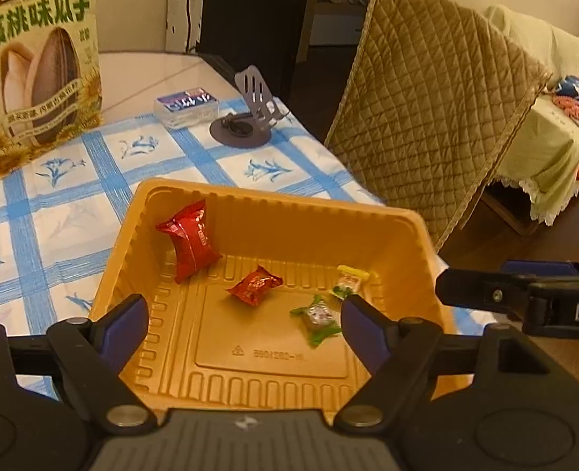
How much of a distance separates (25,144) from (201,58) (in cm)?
43.0

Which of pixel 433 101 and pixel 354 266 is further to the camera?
pixel 433 101

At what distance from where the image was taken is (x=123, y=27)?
1000mm

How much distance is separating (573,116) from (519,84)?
82.51 inches

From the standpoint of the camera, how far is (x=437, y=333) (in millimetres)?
96

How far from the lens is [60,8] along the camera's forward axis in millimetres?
345

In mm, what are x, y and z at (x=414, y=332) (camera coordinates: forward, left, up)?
(98, -32, -25)

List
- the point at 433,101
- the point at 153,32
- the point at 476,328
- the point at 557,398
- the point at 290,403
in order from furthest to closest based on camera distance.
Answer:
the point at 153,32
the point at 433,101
the point at 476,328
the point at 290,403
the point at 557,398

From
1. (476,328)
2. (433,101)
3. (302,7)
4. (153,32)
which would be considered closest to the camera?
(476,328)

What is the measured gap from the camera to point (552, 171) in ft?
4.95

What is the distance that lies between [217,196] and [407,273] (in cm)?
19.3

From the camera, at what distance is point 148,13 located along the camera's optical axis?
101.4 centimetres

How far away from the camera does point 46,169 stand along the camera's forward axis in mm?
428

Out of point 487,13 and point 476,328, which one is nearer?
point 476,328

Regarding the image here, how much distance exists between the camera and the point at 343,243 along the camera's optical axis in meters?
0.39

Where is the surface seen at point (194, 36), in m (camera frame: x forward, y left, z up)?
(0.876, 0.225, 0.486)

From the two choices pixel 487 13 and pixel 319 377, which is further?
pixel 487 13

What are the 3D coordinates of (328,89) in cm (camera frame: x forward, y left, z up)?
(258.0, -28.1, 97.7)

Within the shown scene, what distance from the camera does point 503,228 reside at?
1793 mm

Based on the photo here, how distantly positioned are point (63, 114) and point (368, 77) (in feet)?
2.22

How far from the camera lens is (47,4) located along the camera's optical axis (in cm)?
32.8

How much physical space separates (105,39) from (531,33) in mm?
2190

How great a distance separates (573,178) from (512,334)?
1834 mm
